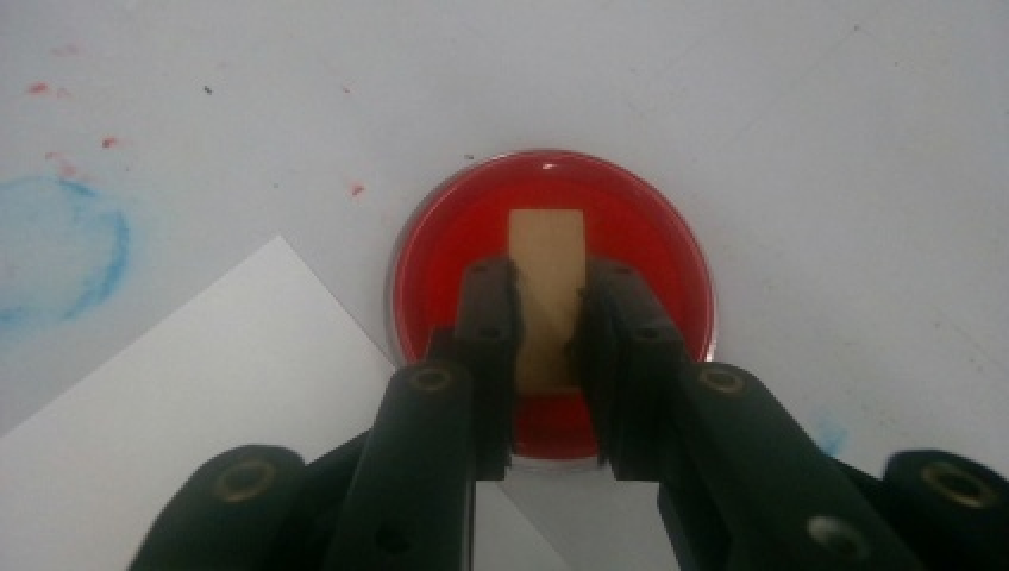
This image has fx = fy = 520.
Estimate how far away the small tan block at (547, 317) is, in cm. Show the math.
True span ≈ 3.5 cm
Edges: (547, 210), (547, 393)
Span in the image = 393 - 210 = 183 px
Depth = focal length * true span / span in the image = 520 * 3.5 / 183 = 9.9 cm
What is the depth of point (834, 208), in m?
0.149
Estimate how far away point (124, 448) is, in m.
0.121
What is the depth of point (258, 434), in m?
0.123
